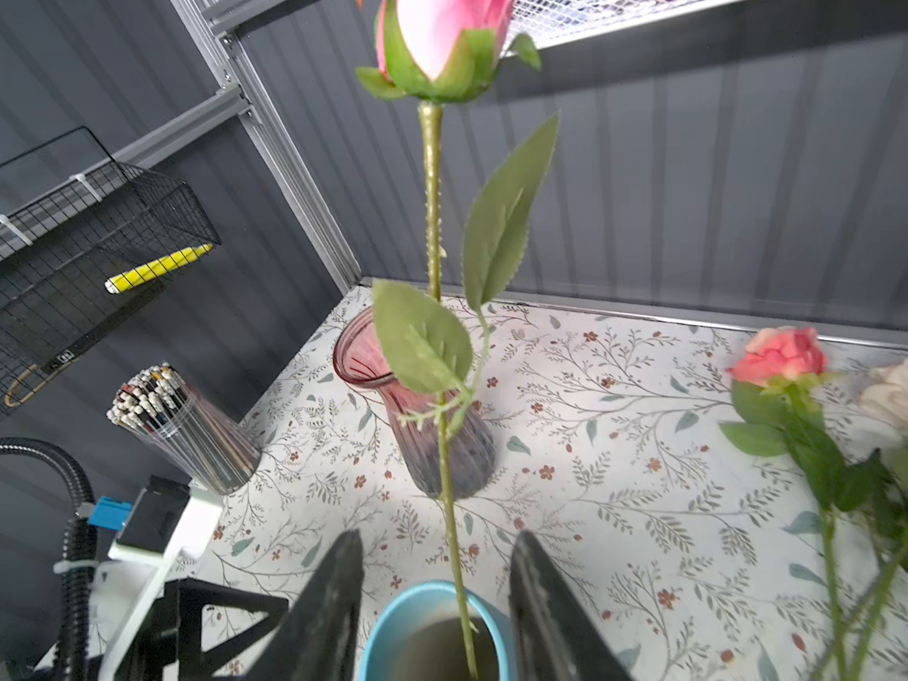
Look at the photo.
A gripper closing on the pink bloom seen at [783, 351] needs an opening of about 0.047 m.
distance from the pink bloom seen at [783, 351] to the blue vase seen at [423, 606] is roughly 0.414 m
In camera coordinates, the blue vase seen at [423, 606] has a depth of 0.213 m.
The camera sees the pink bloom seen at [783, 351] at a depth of 0.400 m.
